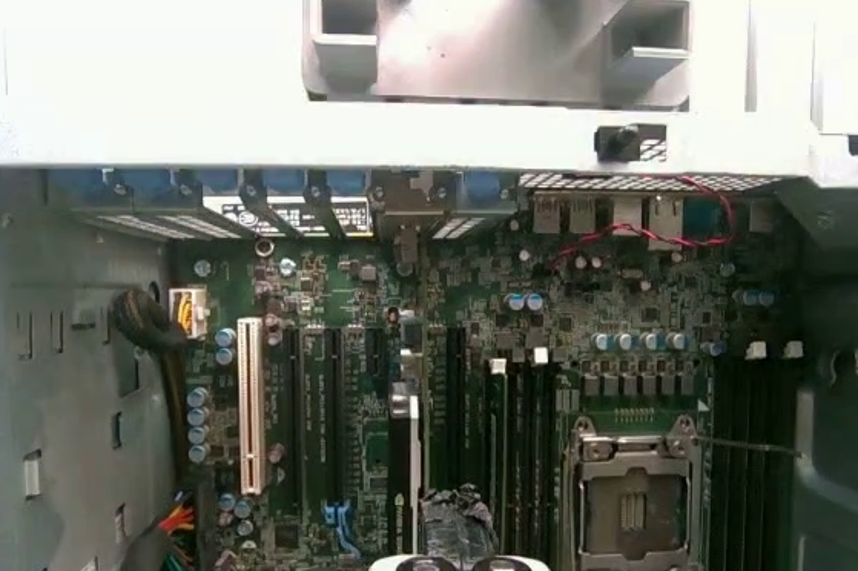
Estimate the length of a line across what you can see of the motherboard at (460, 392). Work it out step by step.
Real span ≈ 27.2 cm
Edge pixels: (188, 398), (714, 388)
Span in the image = √((714 − 188)² + (398 − 388)²) = 526 px
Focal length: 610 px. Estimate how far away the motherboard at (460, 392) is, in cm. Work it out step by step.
Distance from the camera = focal length × real span ÷ span in the image = 610 × 27.2 ÷ 526 = 31.5 cm
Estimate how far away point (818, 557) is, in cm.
31.2
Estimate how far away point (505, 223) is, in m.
0.305
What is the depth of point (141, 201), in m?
0.191
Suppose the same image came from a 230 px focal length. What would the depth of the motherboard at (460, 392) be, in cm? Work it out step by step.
Distance from the camera = focal length × real span ÷ span in the image = 230 × 27.2 ÷ 526 = 11.9 cm
